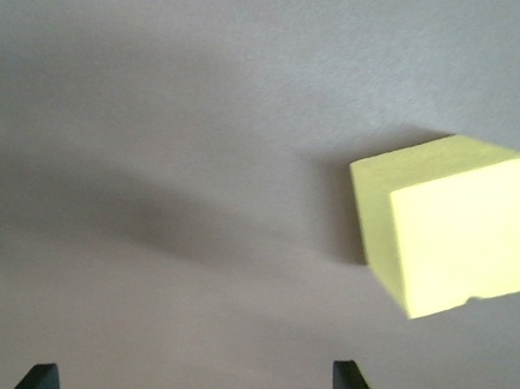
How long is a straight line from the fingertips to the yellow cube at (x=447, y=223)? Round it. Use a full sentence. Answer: The Euclidean distance from the gripper fingertips to the yellow cube at (x=447, y=223) is 12 centimetres.
